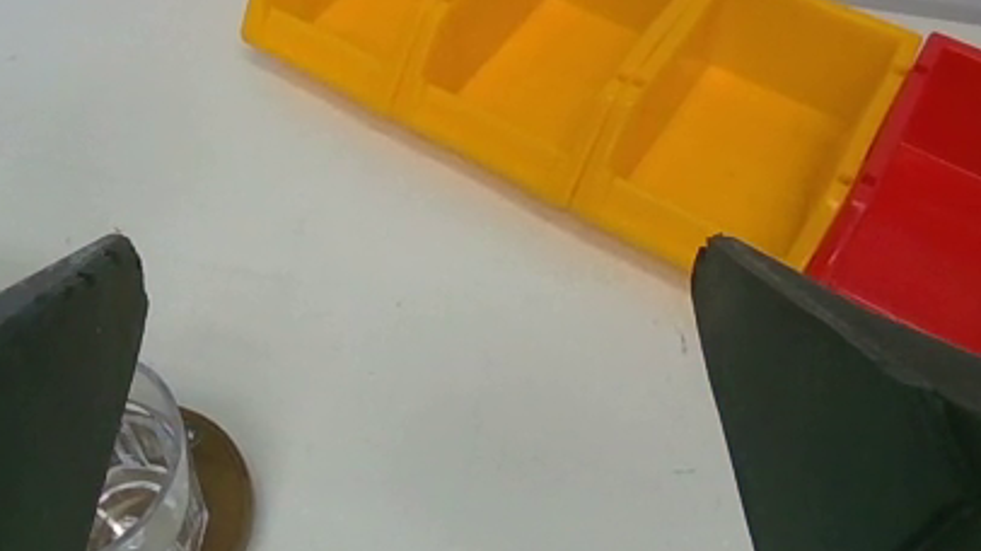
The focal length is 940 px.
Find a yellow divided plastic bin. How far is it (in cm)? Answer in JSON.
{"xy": [745, 129], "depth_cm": 57.6}
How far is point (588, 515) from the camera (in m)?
0.433
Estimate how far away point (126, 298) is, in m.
0.140
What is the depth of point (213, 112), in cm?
60.1
